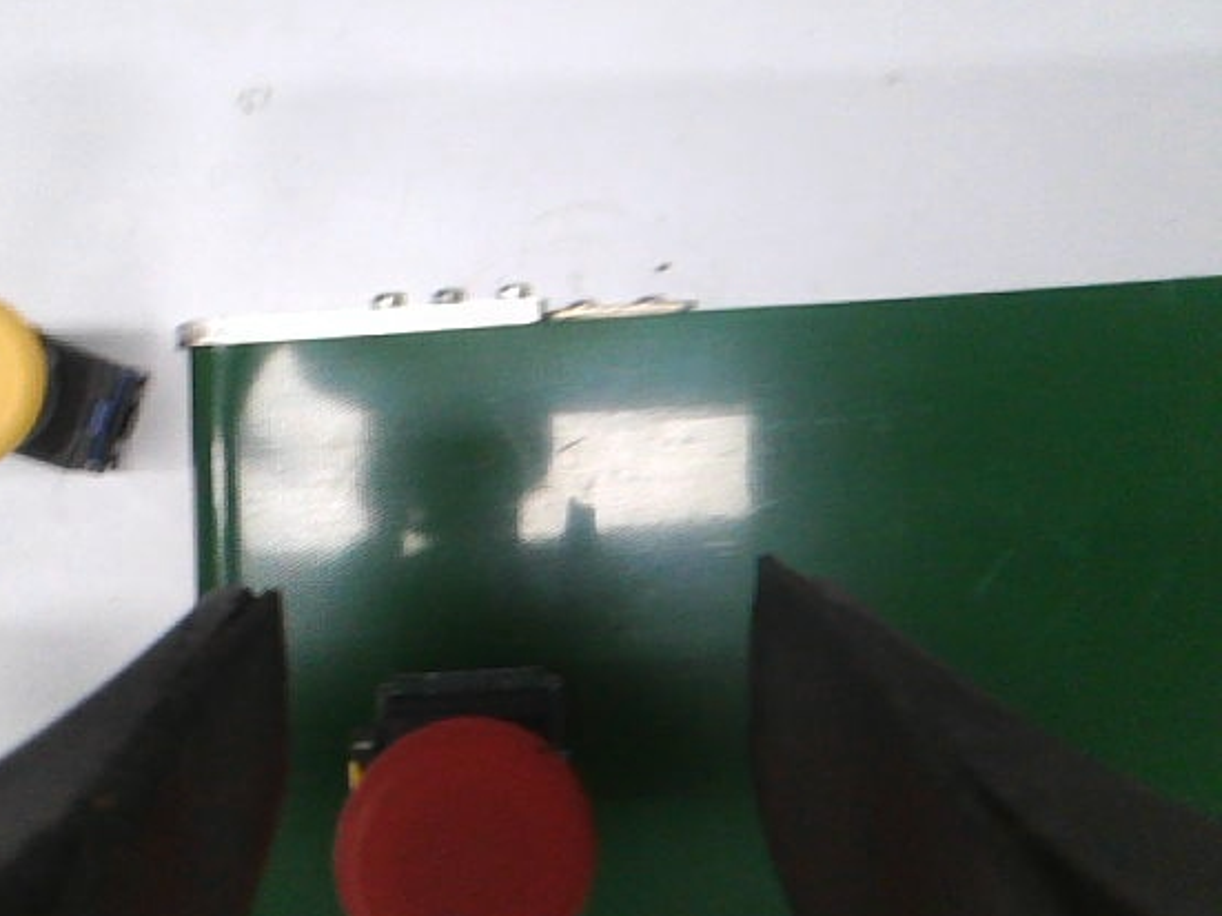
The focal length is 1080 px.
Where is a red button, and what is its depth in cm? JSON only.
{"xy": [464, 835], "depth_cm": 16.2}
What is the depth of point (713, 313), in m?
0.24
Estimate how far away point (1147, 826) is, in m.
0.07
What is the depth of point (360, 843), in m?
0.16
